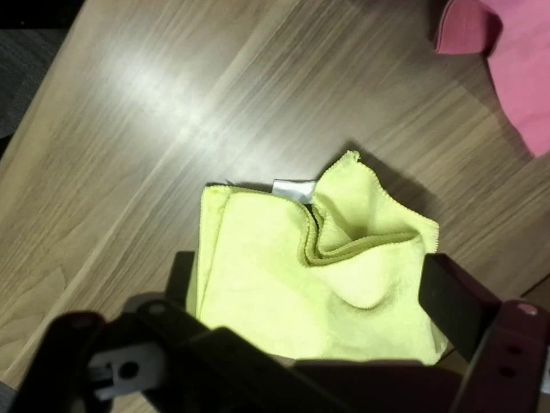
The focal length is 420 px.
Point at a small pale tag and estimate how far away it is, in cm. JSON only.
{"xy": [292, 190], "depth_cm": 33.5}
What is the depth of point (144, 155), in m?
0.337
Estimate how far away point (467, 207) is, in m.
0.325
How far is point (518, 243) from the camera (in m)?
0.332
